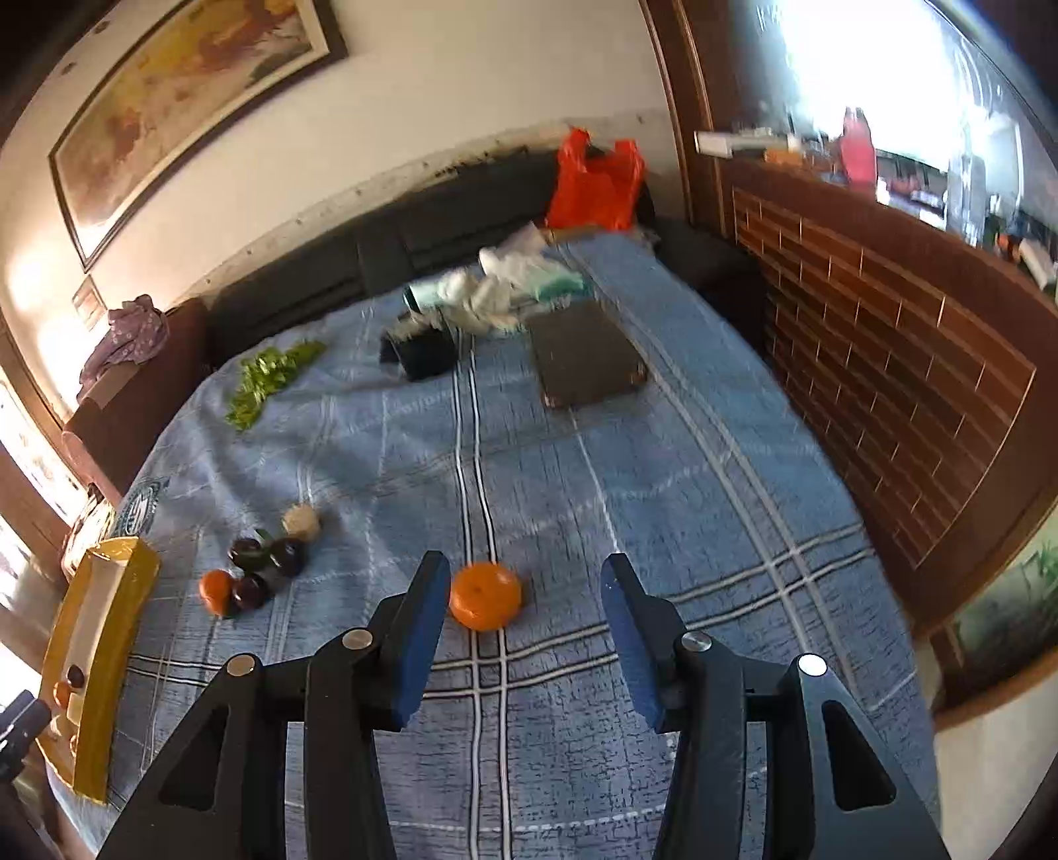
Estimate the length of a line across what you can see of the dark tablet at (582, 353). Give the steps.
Actual size ≈ 8.2 cm
Edge pixels: (535, 368), (628, 339)
Apparent size = sqrt((628 - 535)^2 + (368 - 339)^2) = 97 px
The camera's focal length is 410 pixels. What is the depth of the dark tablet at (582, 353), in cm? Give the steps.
Distance = focal length * actual size / apparent size = 410 * 8.2 / 97 = 34.7 cm
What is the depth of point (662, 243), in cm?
104.8
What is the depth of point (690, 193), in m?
1.185
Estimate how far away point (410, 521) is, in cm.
26.8
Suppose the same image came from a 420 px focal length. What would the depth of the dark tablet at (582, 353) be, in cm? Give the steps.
Distance = focal length * actual size / apparent size = 420 * 8.2 / 97 = 35.5 cm
